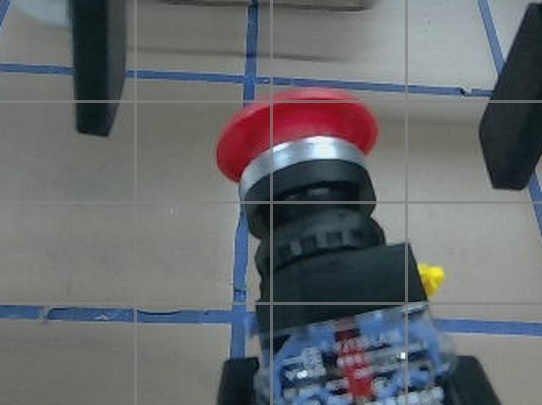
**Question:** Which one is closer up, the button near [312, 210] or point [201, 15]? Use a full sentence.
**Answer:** Looking at the button near [312, 210] and point [201, 15], the camera sits closer to the button near [312, 210].

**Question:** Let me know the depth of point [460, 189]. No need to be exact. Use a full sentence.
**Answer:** The distance from the camera to point [460, 189] is 62 centimetres.

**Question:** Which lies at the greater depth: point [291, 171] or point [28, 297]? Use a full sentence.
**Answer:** Comparing how far point [291, 171] and point [28, 297] are from the camera, the farther is point [28, 297].

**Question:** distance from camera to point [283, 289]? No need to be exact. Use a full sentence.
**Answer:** The distance from the camera to point [283, 289] comes out to 16 centimetres.

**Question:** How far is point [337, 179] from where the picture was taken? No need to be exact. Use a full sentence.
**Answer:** Relative to the camera, point [337, 179] sits at a depth of 17 centimetres.

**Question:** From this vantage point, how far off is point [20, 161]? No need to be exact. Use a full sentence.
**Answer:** The range from the camera to point [20, 161] is 61 centimetres.

